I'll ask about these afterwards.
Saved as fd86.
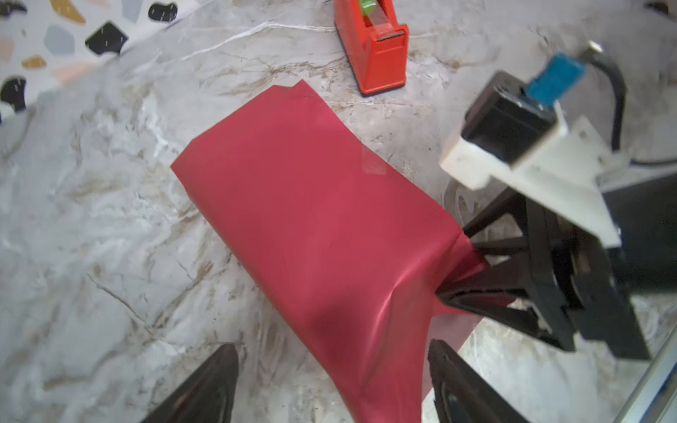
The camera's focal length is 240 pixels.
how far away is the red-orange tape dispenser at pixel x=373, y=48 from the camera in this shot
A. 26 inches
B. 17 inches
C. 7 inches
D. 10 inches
D
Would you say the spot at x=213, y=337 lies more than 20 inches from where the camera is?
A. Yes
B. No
B
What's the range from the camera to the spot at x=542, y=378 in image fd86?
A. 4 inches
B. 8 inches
B
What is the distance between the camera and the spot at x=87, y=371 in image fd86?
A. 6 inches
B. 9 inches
B
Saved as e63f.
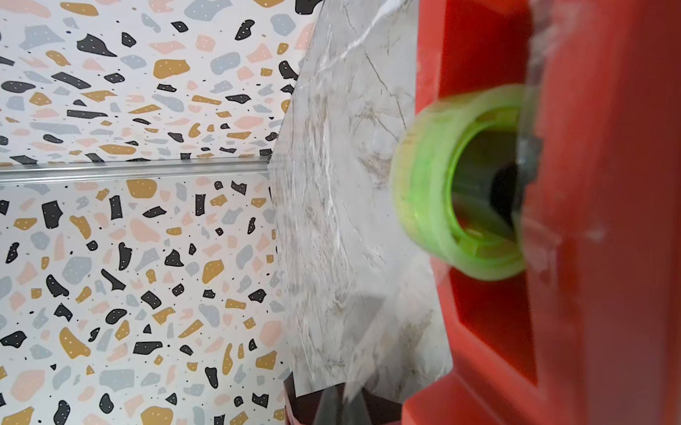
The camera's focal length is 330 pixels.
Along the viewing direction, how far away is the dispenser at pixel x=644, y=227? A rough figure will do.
2 inches
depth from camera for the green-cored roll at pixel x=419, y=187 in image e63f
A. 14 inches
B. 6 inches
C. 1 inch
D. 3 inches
D
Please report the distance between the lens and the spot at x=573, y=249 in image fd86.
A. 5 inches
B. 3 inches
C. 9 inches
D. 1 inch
A
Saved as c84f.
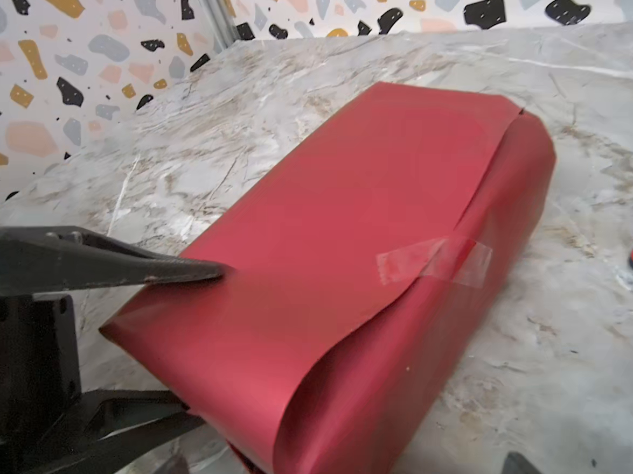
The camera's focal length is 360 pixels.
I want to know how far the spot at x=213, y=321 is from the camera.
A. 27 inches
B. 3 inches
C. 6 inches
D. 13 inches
C
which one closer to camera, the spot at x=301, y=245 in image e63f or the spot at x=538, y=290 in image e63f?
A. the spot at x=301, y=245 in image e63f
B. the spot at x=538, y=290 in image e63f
B
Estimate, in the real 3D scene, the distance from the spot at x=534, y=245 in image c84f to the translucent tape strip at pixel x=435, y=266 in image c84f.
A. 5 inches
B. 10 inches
A
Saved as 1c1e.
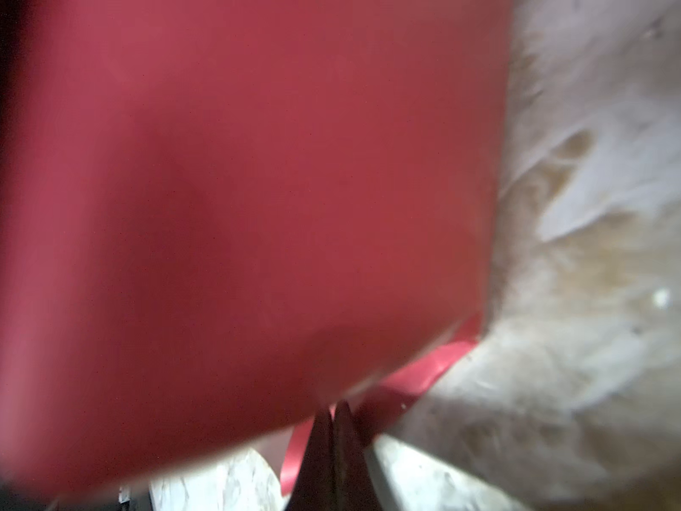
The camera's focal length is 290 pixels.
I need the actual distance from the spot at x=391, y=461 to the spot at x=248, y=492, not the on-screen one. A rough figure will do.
4 inches
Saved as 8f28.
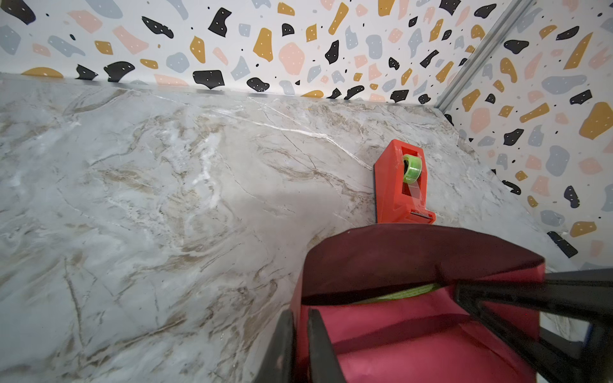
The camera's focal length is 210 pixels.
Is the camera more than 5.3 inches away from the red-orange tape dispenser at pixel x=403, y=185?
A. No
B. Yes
B
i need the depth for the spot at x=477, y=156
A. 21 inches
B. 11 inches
A
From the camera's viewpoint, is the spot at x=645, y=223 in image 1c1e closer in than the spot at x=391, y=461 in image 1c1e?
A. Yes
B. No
A
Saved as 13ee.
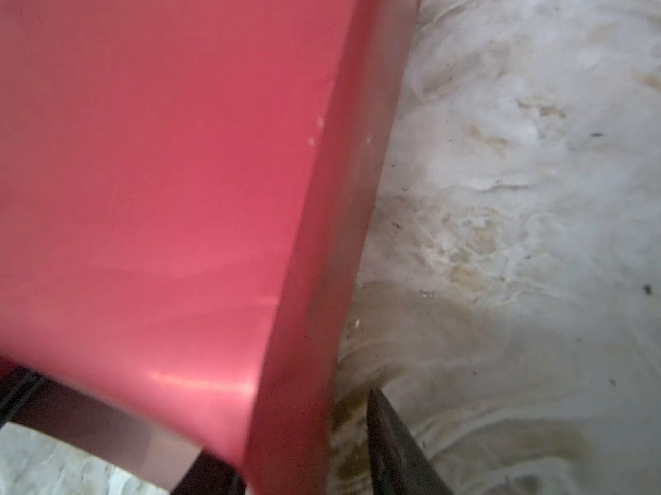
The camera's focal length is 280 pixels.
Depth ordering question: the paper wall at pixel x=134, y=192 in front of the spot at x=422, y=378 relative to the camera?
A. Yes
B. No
A
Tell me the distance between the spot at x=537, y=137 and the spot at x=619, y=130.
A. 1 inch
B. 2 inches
A
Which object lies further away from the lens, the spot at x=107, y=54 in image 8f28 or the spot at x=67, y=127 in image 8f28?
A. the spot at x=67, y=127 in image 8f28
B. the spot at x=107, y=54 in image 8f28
B
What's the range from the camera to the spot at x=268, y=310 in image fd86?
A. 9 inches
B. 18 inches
A
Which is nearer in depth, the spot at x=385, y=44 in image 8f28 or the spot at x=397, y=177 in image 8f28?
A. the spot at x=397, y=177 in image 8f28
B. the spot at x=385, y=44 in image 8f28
A
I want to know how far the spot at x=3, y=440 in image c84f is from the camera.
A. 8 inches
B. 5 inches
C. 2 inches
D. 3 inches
B
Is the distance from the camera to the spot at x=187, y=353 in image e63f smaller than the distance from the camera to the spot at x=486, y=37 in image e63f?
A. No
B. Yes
A
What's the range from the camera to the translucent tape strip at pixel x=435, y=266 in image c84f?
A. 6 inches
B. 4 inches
A
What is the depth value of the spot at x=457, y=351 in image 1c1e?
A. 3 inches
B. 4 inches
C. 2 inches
A
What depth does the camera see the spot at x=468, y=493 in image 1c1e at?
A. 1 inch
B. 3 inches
B
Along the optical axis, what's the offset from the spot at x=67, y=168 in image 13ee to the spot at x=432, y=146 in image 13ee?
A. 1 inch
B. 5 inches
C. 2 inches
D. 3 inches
C
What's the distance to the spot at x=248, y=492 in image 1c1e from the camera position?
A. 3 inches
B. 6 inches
B
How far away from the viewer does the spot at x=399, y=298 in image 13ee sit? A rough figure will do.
4 inches
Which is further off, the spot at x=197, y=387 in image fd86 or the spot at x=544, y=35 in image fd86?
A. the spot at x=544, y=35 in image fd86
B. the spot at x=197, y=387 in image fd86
A
